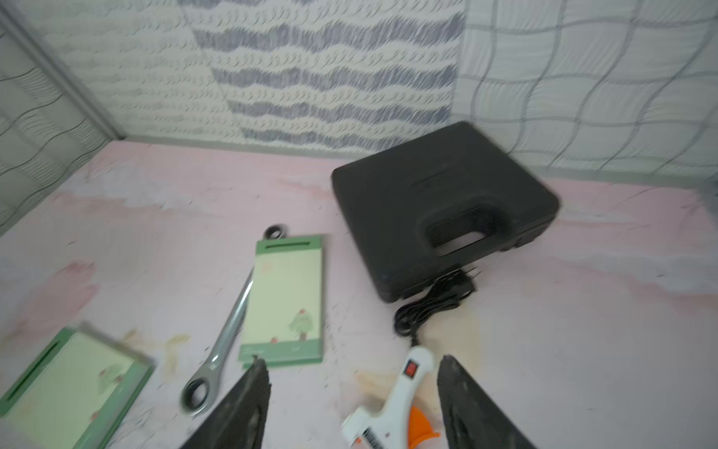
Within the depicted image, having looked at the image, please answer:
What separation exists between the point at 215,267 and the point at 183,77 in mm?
356

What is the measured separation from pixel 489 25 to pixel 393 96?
5.66 inches

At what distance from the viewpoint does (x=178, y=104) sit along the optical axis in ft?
1.761

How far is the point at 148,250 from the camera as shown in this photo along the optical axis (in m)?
0.412

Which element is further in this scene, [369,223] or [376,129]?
[376,129]

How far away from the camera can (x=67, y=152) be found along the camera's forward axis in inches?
22.65

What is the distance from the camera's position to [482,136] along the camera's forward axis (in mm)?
379

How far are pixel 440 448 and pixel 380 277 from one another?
15.1 centimetres

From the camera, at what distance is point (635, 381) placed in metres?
0.256

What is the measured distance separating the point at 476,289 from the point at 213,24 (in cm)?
52.4

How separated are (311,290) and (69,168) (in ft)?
2.243

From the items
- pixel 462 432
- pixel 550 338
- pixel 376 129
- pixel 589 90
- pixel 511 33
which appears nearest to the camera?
pixel 462 432

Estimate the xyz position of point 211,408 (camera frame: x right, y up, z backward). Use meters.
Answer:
(-0.160, -0.185, -0.280)

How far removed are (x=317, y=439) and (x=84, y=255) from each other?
470 millimetres

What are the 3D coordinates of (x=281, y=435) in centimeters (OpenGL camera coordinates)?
(-7.7, -19.4, -25.9)

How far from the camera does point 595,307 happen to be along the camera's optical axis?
29.7 cm

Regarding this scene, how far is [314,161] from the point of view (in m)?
0.492

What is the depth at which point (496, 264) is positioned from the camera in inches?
13.26

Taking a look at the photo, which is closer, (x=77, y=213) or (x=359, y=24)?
(x=359, y=24)

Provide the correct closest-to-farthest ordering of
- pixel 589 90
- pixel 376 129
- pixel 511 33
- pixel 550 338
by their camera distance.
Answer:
pixel 550 338
pixel 511 33
pixel 589 90
pixel 376 129

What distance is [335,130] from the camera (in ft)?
1.605

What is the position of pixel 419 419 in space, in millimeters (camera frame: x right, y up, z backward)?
(55, -166, -244)

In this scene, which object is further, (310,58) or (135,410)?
(310,58)
